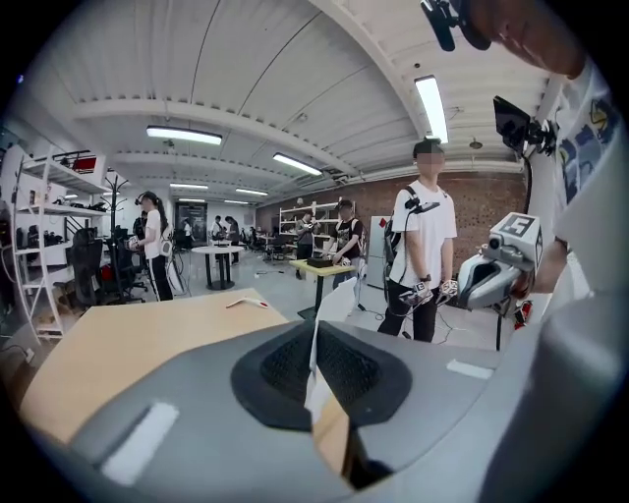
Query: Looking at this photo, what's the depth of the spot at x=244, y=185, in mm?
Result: 4866 mm.
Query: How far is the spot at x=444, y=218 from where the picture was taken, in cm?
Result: 69.1 cm.
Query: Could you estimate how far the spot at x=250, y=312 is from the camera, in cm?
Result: 63.8 cm.
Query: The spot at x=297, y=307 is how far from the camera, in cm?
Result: 218.4 cm.
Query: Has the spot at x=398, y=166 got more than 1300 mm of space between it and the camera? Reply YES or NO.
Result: YES.
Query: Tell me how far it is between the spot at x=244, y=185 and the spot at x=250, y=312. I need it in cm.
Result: 544.2 cm.
